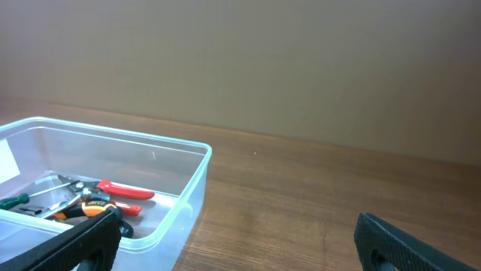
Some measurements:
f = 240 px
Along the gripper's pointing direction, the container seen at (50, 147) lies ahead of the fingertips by 0.28m.
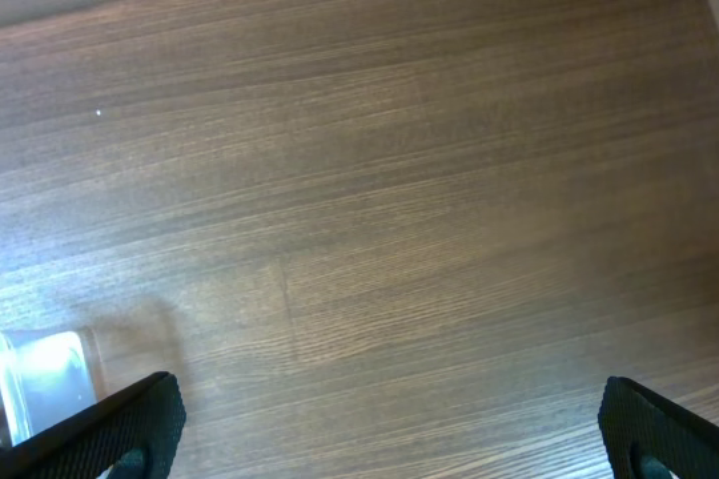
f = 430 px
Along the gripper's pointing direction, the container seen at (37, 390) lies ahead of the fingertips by 0.21m.
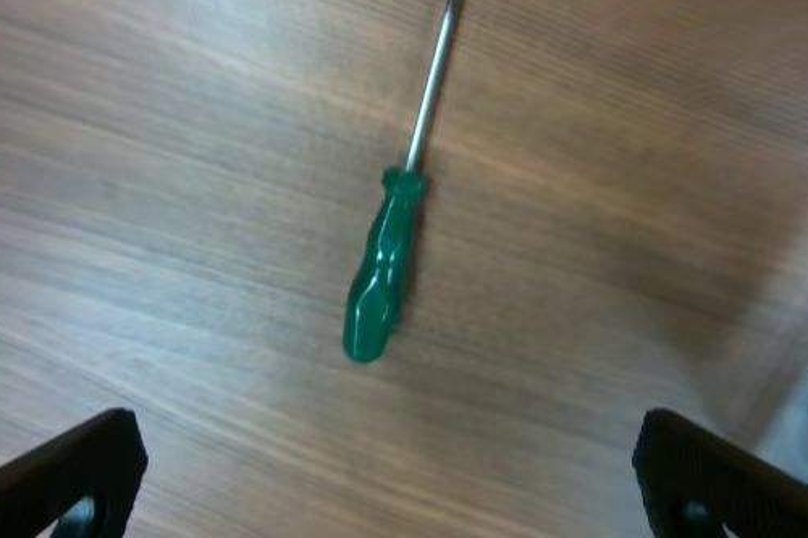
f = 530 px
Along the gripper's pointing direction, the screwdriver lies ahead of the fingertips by 0.09m.
